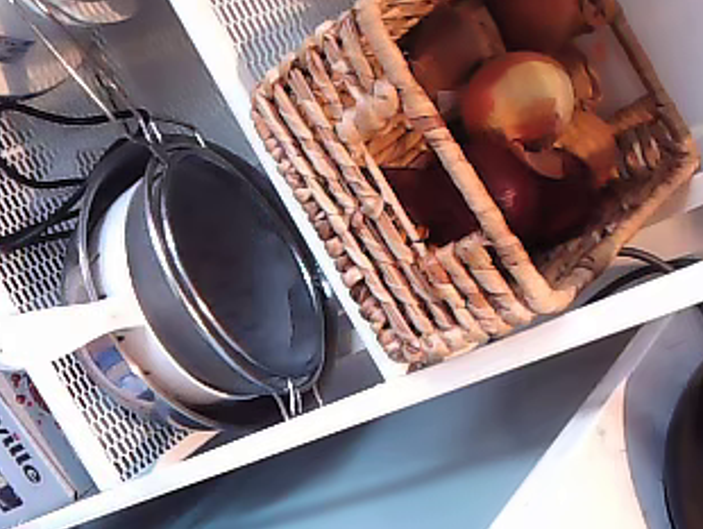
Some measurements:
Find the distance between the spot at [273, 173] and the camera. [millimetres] That's 607 millimetres.
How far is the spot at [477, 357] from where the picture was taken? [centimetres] I'd estimate 58.5 centimetres.
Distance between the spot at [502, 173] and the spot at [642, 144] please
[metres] Just about 0.180 metres.
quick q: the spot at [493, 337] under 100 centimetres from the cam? yes
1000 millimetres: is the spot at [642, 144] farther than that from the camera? no
